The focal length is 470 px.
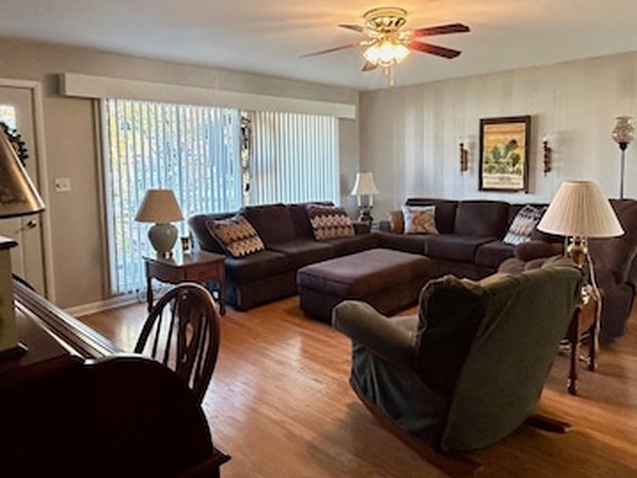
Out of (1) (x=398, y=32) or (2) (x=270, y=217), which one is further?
(2) (x=270, y=217)

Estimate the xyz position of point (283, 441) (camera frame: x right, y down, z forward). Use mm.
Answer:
(-173, 988, 2414)

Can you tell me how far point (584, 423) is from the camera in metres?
2.49

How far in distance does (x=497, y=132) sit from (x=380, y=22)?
9.76 feet

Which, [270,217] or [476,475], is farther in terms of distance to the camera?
[270,217]

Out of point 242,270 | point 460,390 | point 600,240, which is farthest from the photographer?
point 242,270

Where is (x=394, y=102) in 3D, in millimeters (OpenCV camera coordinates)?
(1079, -1949, 6428)

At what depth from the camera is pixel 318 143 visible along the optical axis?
6385 mm

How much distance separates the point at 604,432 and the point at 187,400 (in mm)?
2252

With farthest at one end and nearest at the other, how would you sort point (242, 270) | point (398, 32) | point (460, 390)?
point (242, 270)
point (398, 32)
point (460, 390)

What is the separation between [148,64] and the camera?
4.53 metres

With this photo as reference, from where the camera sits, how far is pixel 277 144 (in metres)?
5.83

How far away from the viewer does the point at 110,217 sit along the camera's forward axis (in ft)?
14.8

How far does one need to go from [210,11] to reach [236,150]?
240 cm

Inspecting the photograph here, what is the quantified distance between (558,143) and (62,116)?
4.97 metres

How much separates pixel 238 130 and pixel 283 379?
3.25 metres

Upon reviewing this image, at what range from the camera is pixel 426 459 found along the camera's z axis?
2.22 meters

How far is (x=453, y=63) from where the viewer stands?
16.0 ft

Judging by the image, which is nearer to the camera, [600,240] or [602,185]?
[600,240]

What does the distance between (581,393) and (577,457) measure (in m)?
0.67

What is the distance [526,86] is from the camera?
202 inches

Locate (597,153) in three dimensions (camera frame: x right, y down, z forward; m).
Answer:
(2.91, -0.91, 4.77)

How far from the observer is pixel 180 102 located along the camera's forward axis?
4.73 metres
